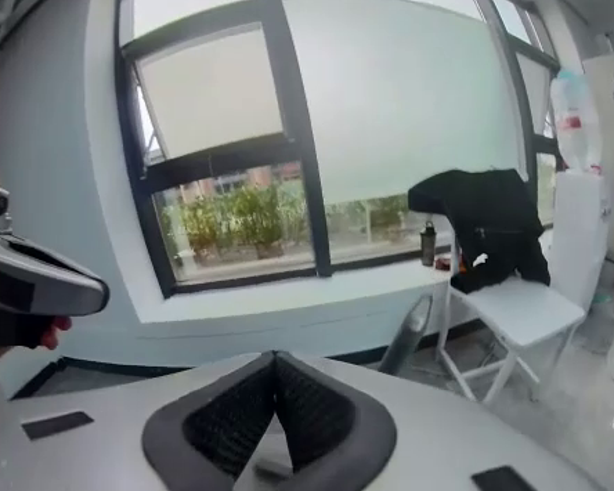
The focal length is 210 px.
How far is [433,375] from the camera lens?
79.6 centimetres

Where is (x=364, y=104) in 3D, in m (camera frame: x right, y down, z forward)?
(0.308, -0.719, 0.961)

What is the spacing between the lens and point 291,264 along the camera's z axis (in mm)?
1162

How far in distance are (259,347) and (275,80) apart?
127.1 centimetres

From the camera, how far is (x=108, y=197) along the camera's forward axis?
27.34 inches

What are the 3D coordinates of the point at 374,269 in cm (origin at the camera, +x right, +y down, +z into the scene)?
(36.0, 12.3, 110.4)

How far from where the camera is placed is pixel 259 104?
93.8 cm

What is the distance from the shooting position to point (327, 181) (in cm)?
105.5

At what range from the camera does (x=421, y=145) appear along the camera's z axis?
3.441ft

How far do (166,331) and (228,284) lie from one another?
406 millimetres

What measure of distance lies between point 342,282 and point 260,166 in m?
0.688

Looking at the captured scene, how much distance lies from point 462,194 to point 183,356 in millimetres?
1396

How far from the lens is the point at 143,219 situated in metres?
0.920

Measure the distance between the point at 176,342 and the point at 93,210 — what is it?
0.732 meters

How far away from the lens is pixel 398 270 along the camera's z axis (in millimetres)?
1049

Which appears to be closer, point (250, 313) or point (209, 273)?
point (250, 313)

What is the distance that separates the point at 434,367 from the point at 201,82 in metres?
1.847

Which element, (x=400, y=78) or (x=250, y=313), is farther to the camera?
(x=400, y=78)

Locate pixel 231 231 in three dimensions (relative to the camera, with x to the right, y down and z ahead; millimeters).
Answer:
(-415, -79, 1103)

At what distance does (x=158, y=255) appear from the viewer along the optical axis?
997mm

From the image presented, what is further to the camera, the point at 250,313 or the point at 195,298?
the point at 195,298
